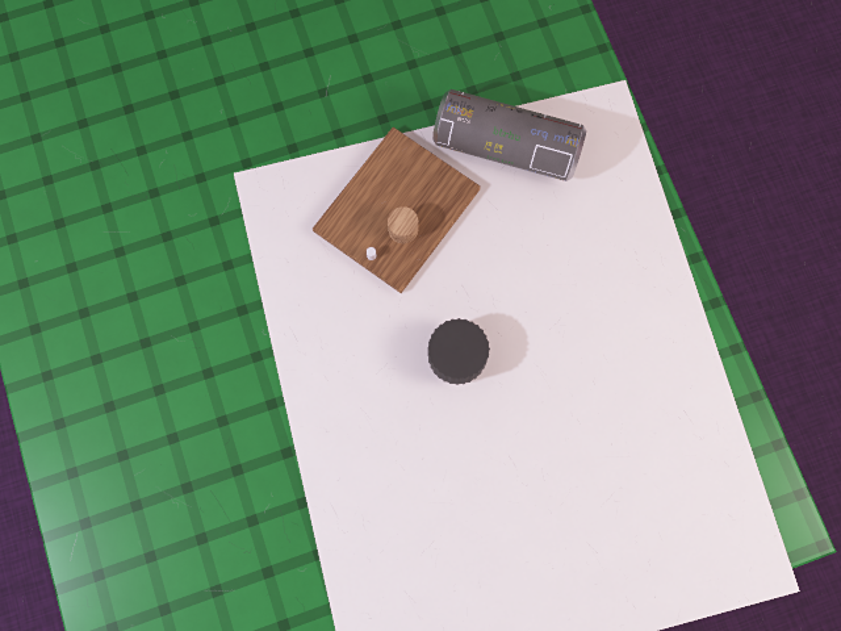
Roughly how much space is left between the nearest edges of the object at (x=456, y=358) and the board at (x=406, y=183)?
0.050 meters
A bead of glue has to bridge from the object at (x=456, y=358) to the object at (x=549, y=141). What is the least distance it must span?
0.154 meters
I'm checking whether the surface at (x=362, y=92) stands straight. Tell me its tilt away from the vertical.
90 deg
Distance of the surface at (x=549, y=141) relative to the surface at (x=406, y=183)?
0.137 meters
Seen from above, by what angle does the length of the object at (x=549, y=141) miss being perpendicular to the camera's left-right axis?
74 deg
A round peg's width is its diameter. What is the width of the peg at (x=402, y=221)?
0.028 meters
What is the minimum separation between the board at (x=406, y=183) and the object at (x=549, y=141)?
0.009 meters
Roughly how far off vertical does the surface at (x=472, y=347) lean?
90 deg
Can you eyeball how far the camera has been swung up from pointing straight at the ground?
14 deg
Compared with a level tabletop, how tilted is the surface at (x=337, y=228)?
0 deg
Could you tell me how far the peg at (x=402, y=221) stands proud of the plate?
0.022 meters
